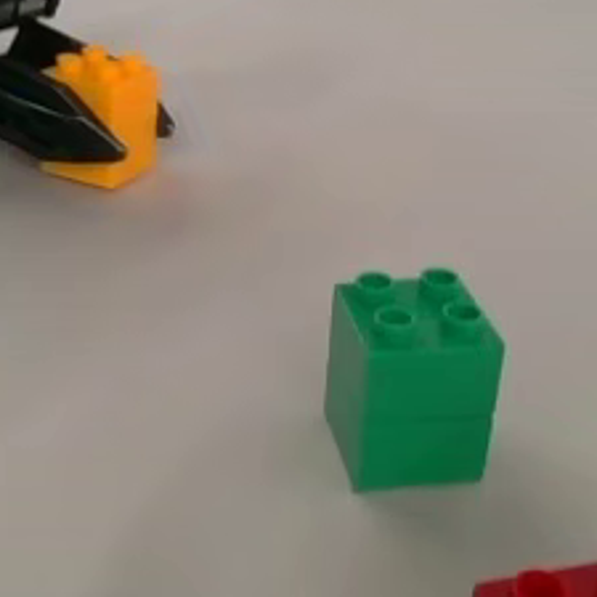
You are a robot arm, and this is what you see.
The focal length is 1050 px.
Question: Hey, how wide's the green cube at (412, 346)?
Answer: 0.04 m

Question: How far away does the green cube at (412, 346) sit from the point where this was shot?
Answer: 0.23 m

